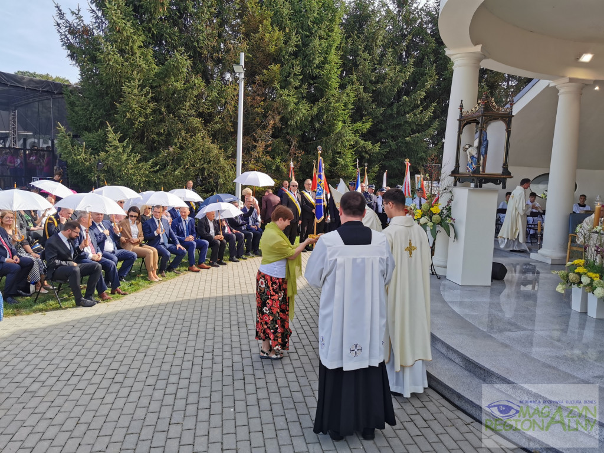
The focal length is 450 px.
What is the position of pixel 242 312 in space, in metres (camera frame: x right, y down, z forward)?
(-1.00, 1.44, 7.49)

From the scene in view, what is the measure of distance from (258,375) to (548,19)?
8.83 meters

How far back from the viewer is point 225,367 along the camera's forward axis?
5.34m

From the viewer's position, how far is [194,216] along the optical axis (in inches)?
476

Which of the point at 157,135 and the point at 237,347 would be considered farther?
the point at 157,135

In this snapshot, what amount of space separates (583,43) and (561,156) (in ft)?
8.22

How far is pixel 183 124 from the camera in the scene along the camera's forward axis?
18781 millimetres

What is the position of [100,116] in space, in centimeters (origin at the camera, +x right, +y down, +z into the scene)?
(-828, -452, 1848)

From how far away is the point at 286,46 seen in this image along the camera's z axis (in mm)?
21781

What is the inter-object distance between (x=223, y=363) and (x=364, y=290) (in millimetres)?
2529

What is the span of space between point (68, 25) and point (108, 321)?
1681 centimetres

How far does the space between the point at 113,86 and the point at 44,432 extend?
16564 millimetres

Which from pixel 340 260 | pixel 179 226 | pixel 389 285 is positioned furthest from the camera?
pixel 179 226

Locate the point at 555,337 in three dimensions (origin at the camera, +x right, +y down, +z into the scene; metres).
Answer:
(3.12, 1.36, 5.53)

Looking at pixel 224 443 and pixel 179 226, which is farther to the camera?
pixel 179 226

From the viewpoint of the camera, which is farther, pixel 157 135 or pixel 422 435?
pixel 157 135

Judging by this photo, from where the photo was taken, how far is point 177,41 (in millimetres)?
19219

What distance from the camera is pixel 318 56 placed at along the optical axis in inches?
898

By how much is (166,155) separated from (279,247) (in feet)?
48.2

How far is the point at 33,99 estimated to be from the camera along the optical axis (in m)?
19.0

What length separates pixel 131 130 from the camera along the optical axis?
18203 mm

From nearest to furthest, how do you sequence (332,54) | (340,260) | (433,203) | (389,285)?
(340,260), (389,285), (433,203), (332,54)

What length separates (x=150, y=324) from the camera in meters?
6.82
